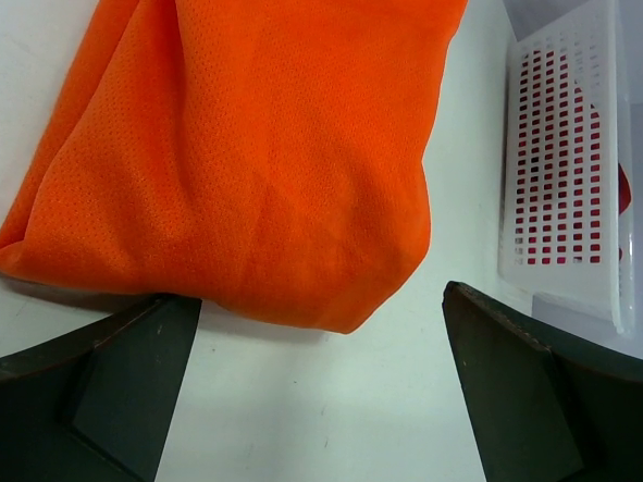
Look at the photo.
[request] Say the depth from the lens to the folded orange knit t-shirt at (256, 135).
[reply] roughly 0.120 m
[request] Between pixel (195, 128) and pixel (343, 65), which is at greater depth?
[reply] pixel (343, 65)
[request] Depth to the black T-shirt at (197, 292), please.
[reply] not in view
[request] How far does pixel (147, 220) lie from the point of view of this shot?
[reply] roughly 0.102 m
